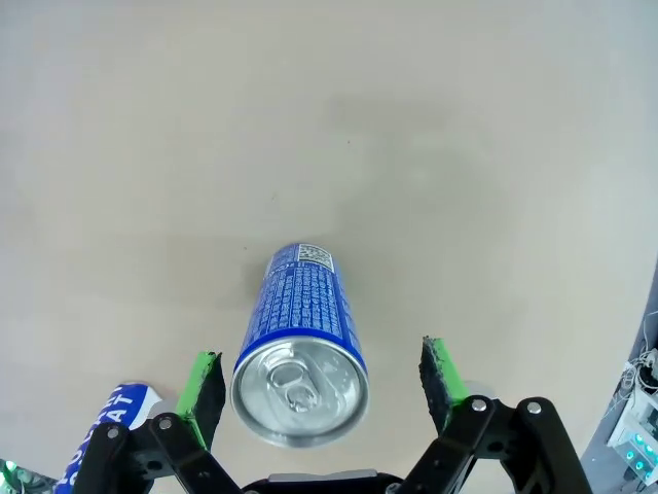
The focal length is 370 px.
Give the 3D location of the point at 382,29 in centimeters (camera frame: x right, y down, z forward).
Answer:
(3.6, -15.0, 21.3)

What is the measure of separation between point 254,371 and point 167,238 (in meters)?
0.158

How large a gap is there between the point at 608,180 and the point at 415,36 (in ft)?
0.664

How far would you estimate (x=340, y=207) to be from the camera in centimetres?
24.4

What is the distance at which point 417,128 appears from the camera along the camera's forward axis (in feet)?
0.764

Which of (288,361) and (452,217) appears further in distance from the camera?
(452,217)

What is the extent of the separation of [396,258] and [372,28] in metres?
0.160

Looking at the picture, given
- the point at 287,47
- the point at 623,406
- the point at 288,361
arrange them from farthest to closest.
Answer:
1. the point at 623,406
2. the point at 287,47
3. the point at 288,361

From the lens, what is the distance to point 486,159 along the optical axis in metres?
0.240

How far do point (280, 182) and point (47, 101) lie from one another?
0.201 meters

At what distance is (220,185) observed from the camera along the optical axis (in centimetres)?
23.6

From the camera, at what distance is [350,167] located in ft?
0.780

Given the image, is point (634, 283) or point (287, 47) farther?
point (634, 283)

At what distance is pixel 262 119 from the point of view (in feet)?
0.742

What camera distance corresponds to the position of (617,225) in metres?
0.261

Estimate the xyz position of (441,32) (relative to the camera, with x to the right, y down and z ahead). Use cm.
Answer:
(7.7, -15.3, 21.5)

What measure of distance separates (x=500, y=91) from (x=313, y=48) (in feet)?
0.442

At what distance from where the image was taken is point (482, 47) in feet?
0.716

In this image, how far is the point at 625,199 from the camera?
0.254 meters

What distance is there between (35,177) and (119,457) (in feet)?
0.841

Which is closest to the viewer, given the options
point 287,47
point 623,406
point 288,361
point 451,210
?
point 288,361

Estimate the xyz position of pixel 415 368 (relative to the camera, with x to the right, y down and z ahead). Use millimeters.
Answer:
(69, 92, 282)
